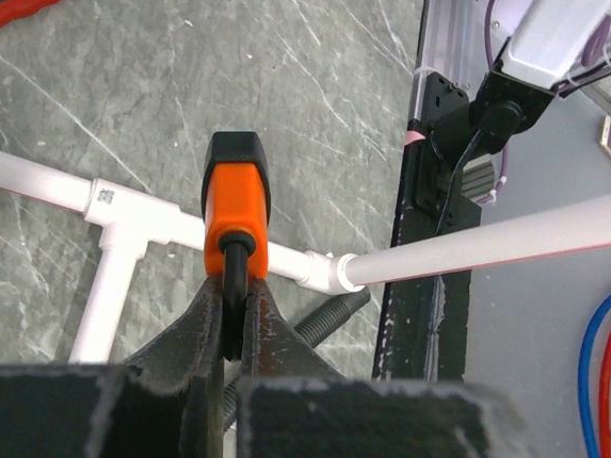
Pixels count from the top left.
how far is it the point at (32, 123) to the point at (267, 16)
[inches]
10.7
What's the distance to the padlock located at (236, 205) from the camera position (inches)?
5.3
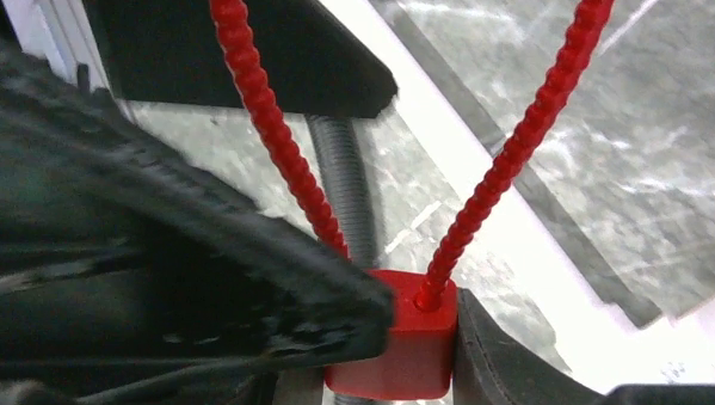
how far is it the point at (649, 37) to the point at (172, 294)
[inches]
9.3
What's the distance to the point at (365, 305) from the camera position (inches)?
2.8
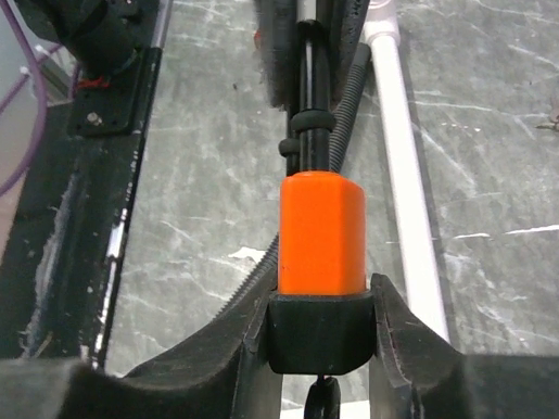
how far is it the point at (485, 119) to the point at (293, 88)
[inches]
13.1
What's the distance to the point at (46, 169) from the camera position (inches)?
20.2
